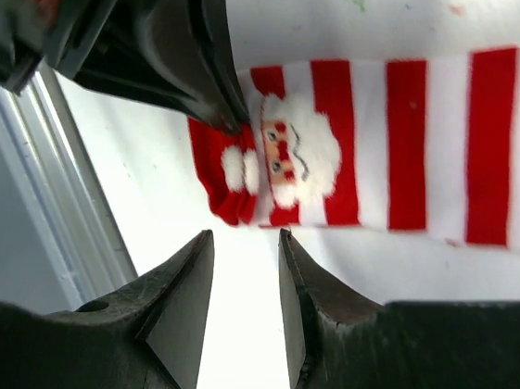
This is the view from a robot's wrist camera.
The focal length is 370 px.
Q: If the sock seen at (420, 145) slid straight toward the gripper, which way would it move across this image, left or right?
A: left
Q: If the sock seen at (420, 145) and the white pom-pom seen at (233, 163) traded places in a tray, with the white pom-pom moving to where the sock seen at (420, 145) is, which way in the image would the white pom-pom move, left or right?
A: right
